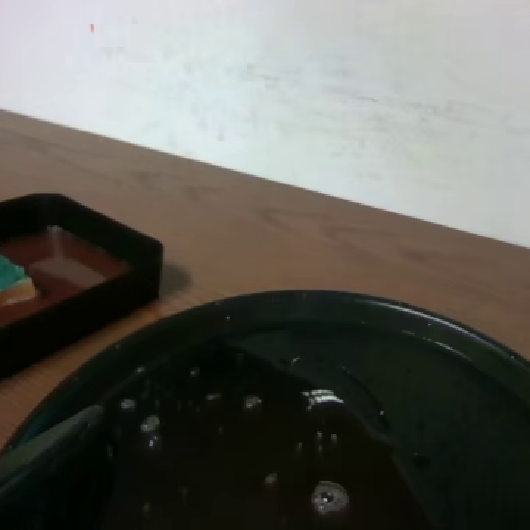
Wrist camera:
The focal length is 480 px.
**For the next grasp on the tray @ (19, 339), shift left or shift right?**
left

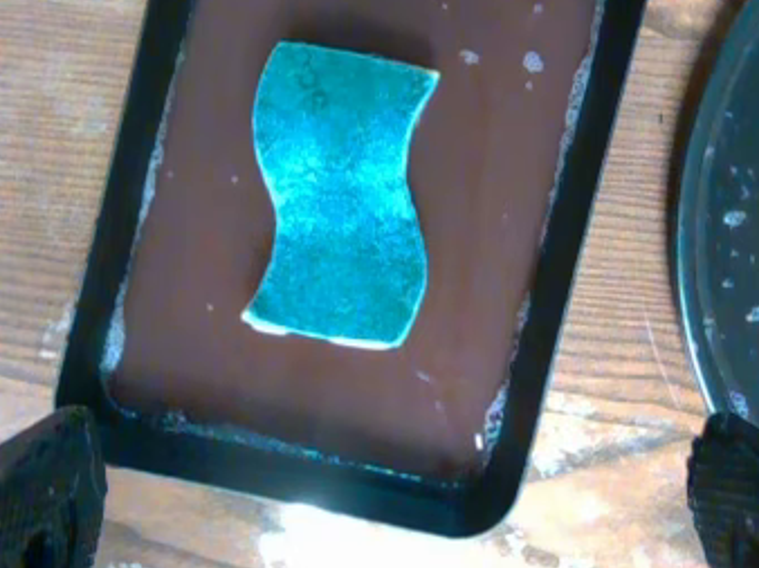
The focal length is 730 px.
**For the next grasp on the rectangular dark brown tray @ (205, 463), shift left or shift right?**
left

